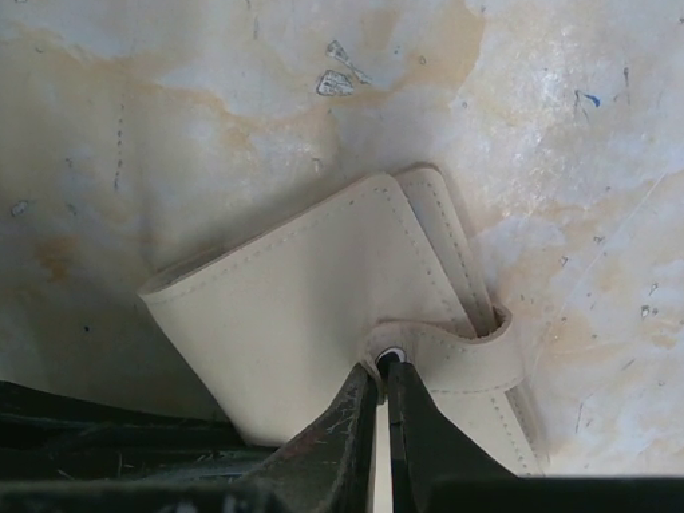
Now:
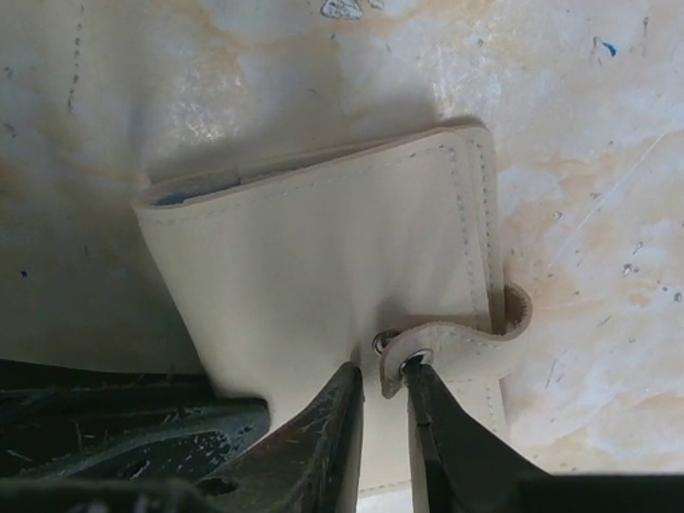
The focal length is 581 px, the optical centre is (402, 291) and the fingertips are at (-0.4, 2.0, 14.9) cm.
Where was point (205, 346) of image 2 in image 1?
[226, 400]
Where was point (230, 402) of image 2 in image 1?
[260, 449]
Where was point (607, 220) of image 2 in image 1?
[615, 262]
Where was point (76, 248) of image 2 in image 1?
[127, 306]
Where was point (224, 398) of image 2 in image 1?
[254, 445]
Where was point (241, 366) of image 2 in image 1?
[262, 414]
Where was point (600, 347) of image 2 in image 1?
[627, 391]
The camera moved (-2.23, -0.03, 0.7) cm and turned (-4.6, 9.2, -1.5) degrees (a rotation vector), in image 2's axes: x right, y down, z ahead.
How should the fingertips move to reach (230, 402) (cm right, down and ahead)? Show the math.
Match in image 1: (260, 449)
Lens distortion: small
With the camera's turn undone = (260, 449) rotated by (4.6, -9.2, 1.5) degrees = (156, 402)
Shift in x = 156 - 230 = -74 px
Pixels from centre = 156 - 402 = -246 px
Depth = (focal length · move right - pixels from centre · move ahead) / shift = (581 · (-2.23) - (-246) · 0.7) / (-74) = (-1295.63 - (-172.2)) / (-74) = -1123.43 / (-74) = 15.2 cm
Right of the camera = (x - centre x) · depth / focal length = (230 - 402) · 15.2 / 581 = -4.5 cm
Down from the camera = (y - centre y) · depth / focal length = (402 - 291) · 15.2 / 581 = 2.9 cm
Offset = (right, down, depth) - fingertips = (-4.5, 2.9, 15.2) - (-0.4, 2.0, 14.9) = (-4.1, 0.9, 0.3) cm
Between the fingers? maybe
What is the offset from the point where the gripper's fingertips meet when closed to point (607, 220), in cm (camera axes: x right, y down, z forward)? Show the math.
Match in image 1: (615, 262)
Lens distortion: small
With the camera's turn undone = (615, 262) rotated by (4.6, -9.2, 1.5) degrees = (516, 221)
Shift in x = 516 - 607 = -91 px
Pixels from centre = 516 - 402 = 114 px
Depth = (focal length · move right - pixels from centre · move ahead) / shift = (581 · (-2.23) - 114 · 0.7) / (-91) = (-1295.63 - 79.8) / (-91) = -1375.43 / (-91) = 15.1 cm
Right of the camera = (x - centre x) · depth / focal length = (607 - 402) · 15.1 / 581 = 5.3 cm
Down from the camera = (y - centre y) · depth / focal length = (220 - 291) · 15.1 / 581 = -1.8 cm
Offset = (right, down, depth) - fingertips = (5.3, -1.8, 15.1) - (-0.4, 2.0, 14.9) = (5.7, -3.8, 0.2) cm
Between the fingers? no
